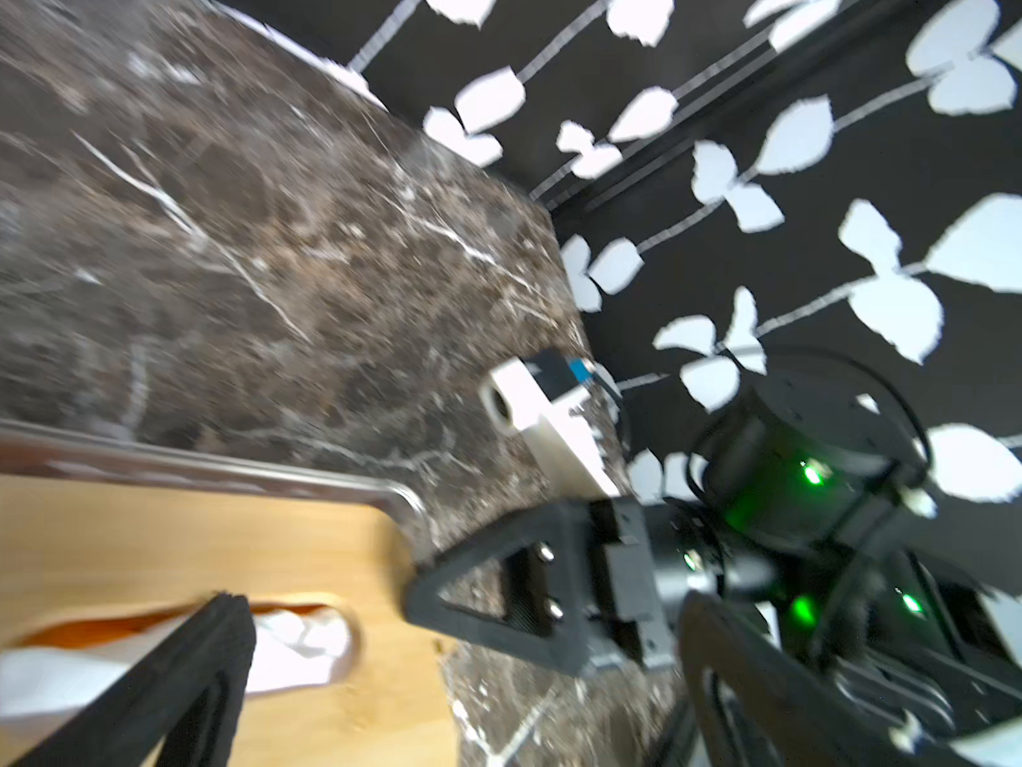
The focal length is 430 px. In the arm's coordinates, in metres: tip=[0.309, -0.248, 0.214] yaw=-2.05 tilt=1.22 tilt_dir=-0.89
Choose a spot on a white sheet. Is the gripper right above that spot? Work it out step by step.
White sheet: pixel (294, 642)
Going straight down, the gripper lands at: (165, 642)
Gap right in the picture ≈ 0.012 m
Gap up in the picture ≈ -0.003 m
Picture right, in the arm's axes = (cos(yaw), sin(yaw)) = (cos(-2.05), sin(-2.05)) = (-0.461, -0.887)
Picture up, in the arm's axes = (-sin(yaw), cos(yaw)) = (0.887, -0.461)
Move = gap right · picture right + gap up · picture up = 0.012 · (-0.461, -0.887) + (-0.003) · (0.887, -0.461) = (-0.008, -0.009) m
Goal = tip + move = (0.309, -0.248) + (-0.008, -0.009) = (0.301, -0.257) m
Length of the move = √((-0.008)² + (-0.009)²) = 0.012 m
Lined up (within 0.02 m)? 0.012 < 0.02, so yes
